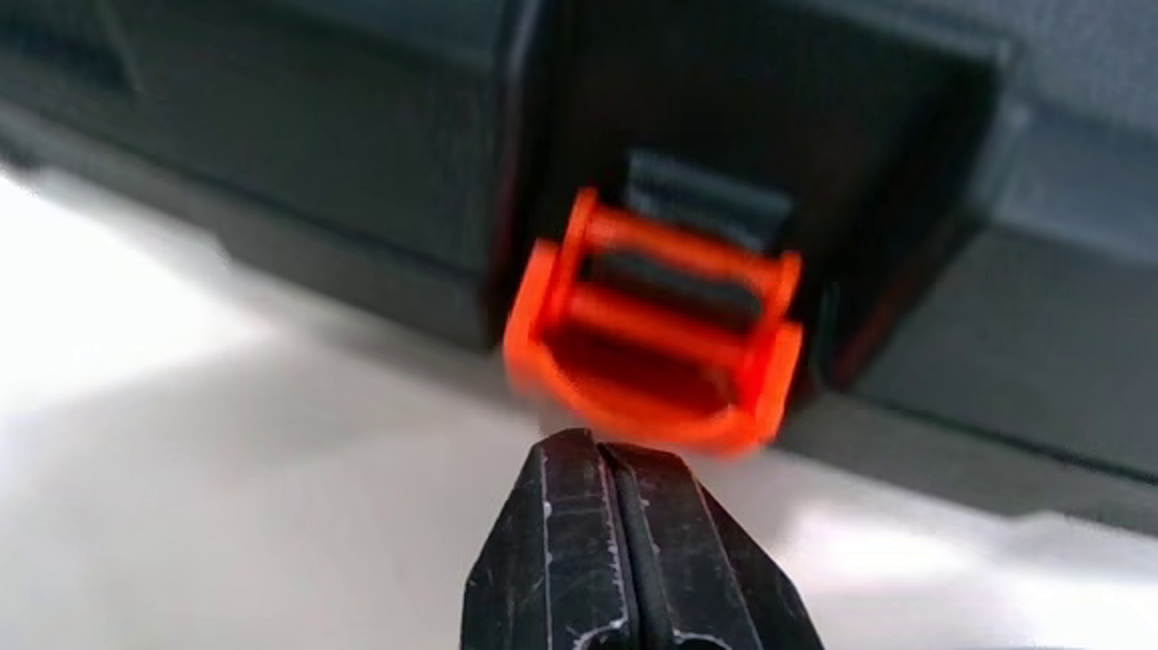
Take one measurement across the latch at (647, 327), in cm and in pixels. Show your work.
Actual span: about 2.8 cm
Edge pixels: (518, 287), (793, 372)
Span in the image = sqrt((793 - 518)^2 + (372 - 287)^2) = 288 px
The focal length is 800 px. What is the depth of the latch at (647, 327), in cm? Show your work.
Distance from the camera = focal length * actual span / span in the image = 800 * 2.8 / 288 = 7.8 cm
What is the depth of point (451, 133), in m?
0.07
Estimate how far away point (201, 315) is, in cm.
11.2
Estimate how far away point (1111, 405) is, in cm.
7.3
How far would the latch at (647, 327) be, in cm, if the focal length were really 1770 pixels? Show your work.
Distance from the camera = focal length * actual span / span in the image = 1770 * 2.8 / 288 = 17.2 cm
